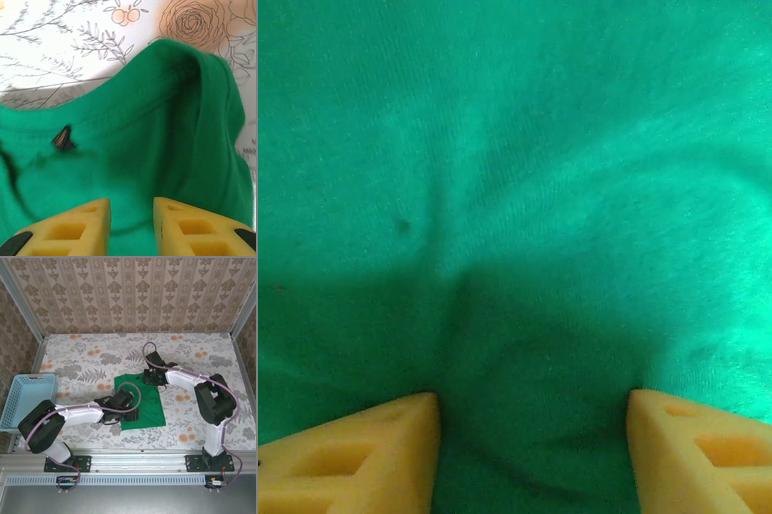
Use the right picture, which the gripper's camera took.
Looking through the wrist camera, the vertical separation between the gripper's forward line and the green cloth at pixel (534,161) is 5.2 cm up.
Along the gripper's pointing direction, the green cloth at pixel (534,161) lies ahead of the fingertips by 1.6 cm.
